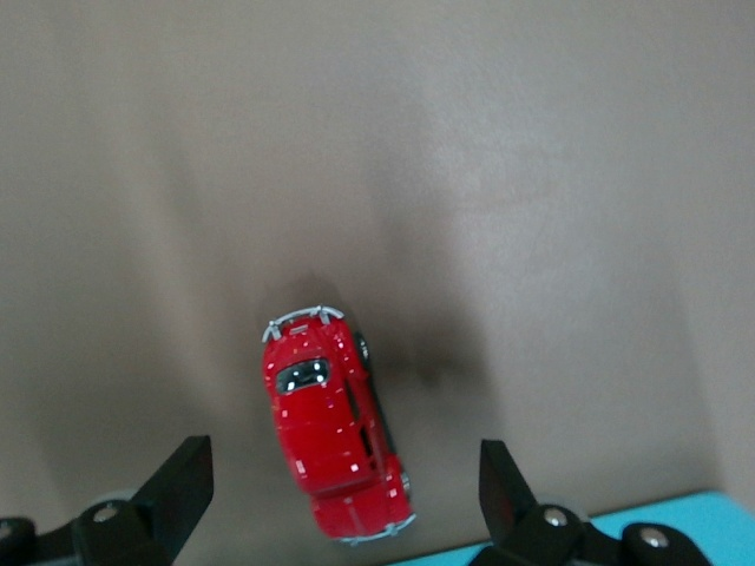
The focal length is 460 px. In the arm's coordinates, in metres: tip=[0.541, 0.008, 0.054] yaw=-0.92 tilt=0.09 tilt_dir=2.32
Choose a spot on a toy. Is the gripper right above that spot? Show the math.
Toy: at (336, 442)
Where the gripper would land: (356, 428)
Gap right in the image ≈ -0.008 m
Gap up in the image ≈ -0.005 m
Image right, in the arm's axes = (cos(yaw), sin(yaw)) = (cos(-0.92), sin(-0.92)) = (0.606, -0.796)
Image up, in the arm's axes = (-sin(yaw), cos(yaw)) = (0.796, 0.606)
Move = gap right · image right + gap up · image up = -0.008 · (0.606, -0.796) + (-0.005) · (0.796, 0.606) = (-0.009, 0.003) m
New position = tip + move = (0.541, 0.008) + (-0.009, 0.003) = (0.532, 0.011) m
Distance to move = √((-0.009)² + 0.003²) = 0.009 m
Lined up (within 0.02 m)? 0.009 < 0.02, so yes
